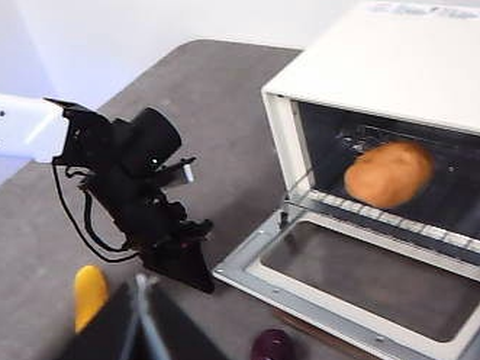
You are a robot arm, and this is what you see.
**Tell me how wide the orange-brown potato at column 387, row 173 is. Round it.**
I'd put it at 6 centimeters.

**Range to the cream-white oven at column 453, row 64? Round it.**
Roughly 65 centimeters.

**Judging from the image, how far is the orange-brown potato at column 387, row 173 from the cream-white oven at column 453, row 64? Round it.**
Looks like 12 centimeters.

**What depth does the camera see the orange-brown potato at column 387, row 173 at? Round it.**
It's 68 centimeters away.

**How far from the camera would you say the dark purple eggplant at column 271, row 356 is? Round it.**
66 centimeters from the camera.

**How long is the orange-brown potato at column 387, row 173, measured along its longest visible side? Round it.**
9 centimeters.

